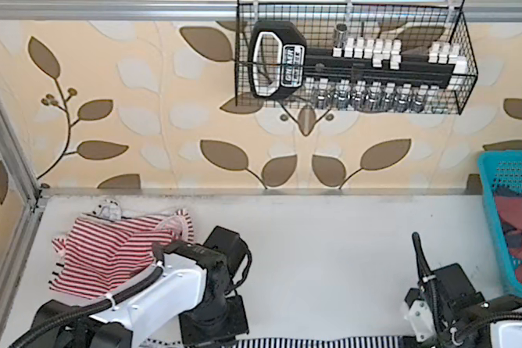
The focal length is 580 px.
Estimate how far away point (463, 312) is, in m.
0.696
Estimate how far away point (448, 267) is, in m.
0.772
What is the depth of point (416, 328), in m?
0.857
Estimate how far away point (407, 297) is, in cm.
90.2
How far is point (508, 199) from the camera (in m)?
1.183
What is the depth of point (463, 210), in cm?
120.0
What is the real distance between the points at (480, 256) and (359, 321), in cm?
28.4
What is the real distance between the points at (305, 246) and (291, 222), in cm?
6.0
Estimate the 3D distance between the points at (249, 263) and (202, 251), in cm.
12.6
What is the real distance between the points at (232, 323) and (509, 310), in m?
0.389
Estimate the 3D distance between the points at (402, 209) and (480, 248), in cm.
17.3
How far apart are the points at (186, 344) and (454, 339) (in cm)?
38.3
